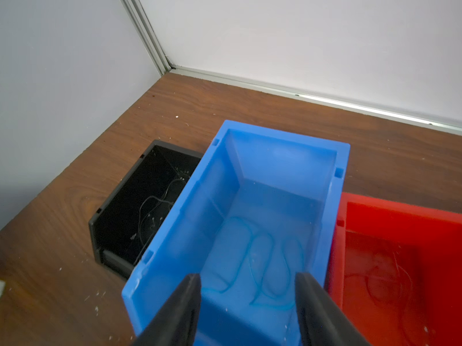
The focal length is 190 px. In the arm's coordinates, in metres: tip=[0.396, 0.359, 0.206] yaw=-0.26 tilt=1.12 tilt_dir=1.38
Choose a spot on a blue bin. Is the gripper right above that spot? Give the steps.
Blue bin: pixel (340, 174)
Going straight down, the gripper lands at: (261, 313)
Offset right in the picture: about 0.094 m
Offset up in the picture: about 0.106 m
Picture right, in the arm's axes = (cos(yaw), sin(yaw)) = (cos(-0.26), sin(-0.26)) = (0.966, -0.257)
Picture up, in the arm's axes = (-sin(yaw), cos(yaw)) = (0.257, 0.966)
Move = offset right * picture right + offset up * picture up = 0.094 * (0.966, -0.257) + 0.106 * (0.257, 0.966) = (0.118, 0.078) m
Target = tip + move = (0.396, 0.359) + (0.118, 0.078) = (0.514, 0.437) m
Distance to move = sqrt(0.118^2 + 0.078^2) = 0.141 m
Lined up (within 0.02 m)? 0.141 >= 0.02, so no
